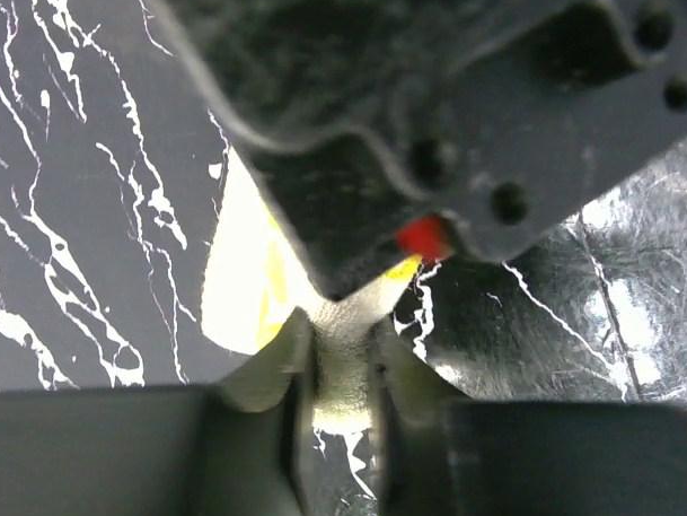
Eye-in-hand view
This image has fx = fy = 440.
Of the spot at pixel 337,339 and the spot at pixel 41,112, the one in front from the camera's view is the spot at pixel 337,339.
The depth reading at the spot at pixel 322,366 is 12 centimeters.
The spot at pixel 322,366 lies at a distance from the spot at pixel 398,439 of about 6 centimeters.
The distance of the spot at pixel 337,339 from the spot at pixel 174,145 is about 11 centimeters.
